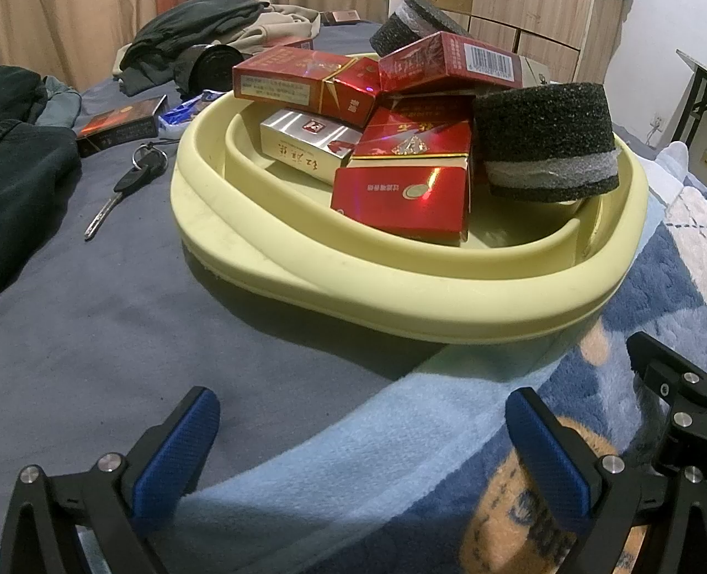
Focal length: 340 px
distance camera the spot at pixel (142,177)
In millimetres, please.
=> 183 millimetres
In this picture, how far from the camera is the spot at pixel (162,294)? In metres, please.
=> 0.137 metres
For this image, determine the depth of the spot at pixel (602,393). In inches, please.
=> 3.9 inches
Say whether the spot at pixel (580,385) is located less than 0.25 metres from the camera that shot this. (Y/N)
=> Y
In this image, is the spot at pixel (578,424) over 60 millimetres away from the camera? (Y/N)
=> Y
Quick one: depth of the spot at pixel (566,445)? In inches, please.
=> 2.8 inches
